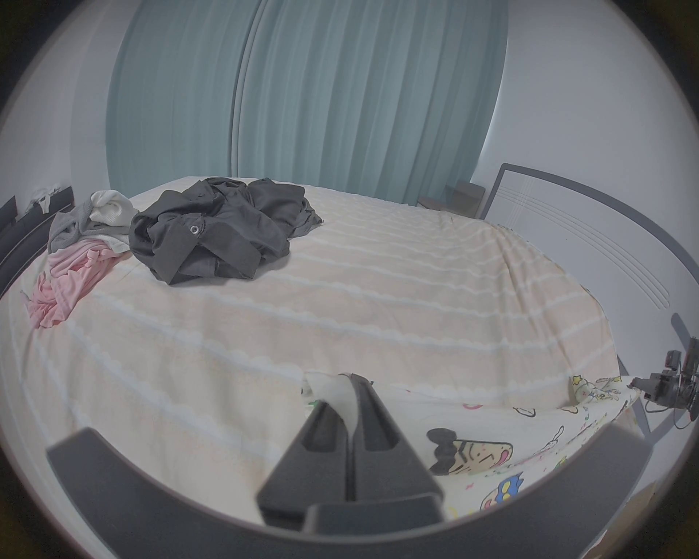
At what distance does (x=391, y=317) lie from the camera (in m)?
0.269

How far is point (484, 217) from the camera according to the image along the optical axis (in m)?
1.041

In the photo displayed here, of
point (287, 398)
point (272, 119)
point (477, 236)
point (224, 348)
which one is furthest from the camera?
point (272, 119)

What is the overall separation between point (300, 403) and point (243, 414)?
0.053 meters

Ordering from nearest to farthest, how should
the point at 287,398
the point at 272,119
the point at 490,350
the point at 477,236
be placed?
the point at 287,398
the point at 490,350
the point at 477,236
the point at 272,119

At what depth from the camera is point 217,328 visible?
19.5 cm

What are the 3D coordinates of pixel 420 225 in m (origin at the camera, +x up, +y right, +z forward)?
(0.218, 0.290, 0.712)

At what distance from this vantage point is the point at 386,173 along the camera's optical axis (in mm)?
1187

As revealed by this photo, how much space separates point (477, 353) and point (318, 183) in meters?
1.280

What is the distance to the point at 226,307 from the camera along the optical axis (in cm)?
22.2

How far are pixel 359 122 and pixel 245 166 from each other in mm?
813

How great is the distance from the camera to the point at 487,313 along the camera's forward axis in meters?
0.309

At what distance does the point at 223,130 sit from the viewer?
916 millimetres

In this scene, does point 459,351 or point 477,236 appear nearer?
point 459,351

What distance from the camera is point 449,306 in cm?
31.1

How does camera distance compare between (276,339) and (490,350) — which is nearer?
(276,339)

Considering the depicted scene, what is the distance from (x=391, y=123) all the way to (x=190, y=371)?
4.687 feet

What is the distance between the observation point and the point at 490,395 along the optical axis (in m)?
0.177

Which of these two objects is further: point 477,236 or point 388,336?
point 477,236

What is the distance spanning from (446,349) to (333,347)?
15.5 cm

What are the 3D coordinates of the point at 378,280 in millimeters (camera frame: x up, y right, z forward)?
(-2, 54, 340)

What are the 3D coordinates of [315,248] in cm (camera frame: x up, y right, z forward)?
(6.7, -7.0, 40.1)

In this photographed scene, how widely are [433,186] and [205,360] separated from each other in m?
1.634
